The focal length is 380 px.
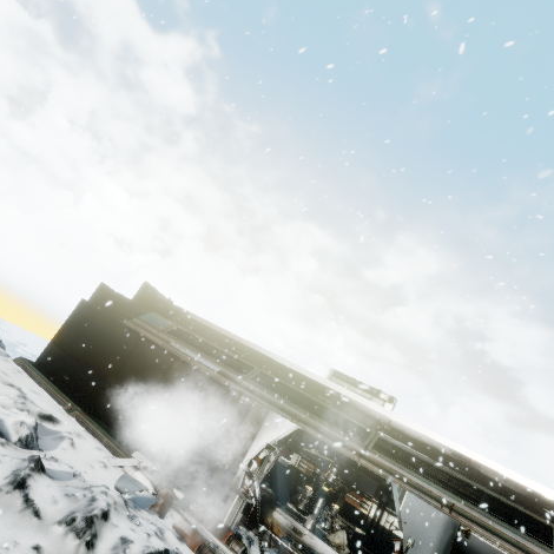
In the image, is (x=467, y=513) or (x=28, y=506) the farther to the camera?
(x=467, y=513)

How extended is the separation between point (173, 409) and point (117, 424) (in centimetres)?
185

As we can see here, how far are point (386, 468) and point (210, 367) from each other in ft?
17.1

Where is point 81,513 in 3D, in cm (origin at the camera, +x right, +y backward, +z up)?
(-295, -545, -356)

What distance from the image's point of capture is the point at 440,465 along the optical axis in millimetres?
8927

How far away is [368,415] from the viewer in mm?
11160

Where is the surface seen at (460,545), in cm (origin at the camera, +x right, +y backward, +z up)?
(332, -737, -496)

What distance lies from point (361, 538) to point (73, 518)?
12.7 m

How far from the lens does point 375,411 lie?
37.5 ft

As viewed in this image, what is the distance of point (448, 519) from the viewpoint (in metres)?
7.38

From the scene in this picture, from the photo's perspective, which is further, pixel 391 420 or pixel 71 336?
pixel 71 336

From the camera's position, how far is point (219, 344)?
44.0 ft

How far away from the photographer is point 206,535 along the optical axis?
7.79 meters

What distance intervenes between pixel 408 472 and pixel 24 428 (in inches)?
317

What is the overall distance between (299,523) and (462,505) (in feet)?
25.6

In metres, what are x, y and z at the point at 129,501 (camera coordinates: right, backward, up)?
(-2.92, -7.19, -4.41)

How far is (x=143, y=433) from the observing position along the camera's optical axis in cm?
1011

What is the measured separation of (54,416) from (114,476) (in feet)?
8.22

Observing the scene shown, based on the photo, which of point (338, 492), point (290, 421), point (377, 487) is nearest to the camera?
point (290, 421)

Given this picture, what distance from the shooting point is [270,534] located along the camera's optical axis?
12.1m

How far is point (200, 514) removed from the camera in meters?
8.12

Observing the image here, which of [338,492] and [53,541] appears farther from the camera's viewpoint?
[338,492]

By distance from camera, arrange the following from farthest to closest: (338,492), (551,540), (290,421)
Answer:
(338,492) > (551,540) > (290,421)
